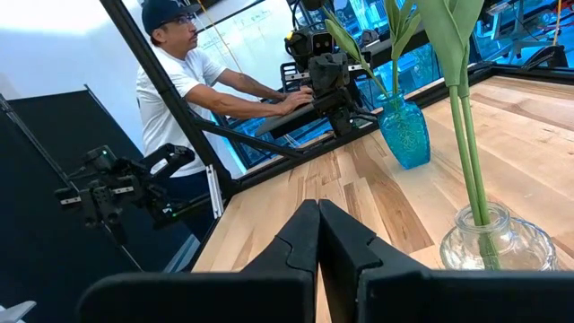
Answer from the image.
A ruler laid along the blue vase @ (401, 117) would read about 12.5 cm.
The physical width of the blue vase @ (401, 117) comes out to 6.6 cm.
